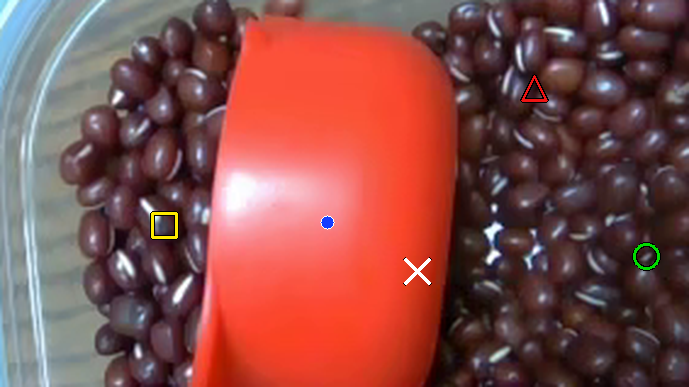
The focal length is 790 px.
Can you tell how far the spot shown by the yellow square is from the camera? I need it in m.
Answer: 0.126m
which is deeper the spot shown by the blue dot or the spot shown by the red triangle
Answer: The spot shown by the red triangle
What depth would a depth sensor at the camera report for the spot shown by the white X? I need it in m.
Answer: 0.101m
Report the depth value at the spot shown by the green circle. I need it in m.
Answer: 0.136m
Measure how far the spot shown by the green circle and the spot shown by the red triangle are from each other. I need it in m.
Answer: 0.033m
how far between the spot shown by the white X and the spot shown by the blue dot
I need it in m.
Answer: 0.013m
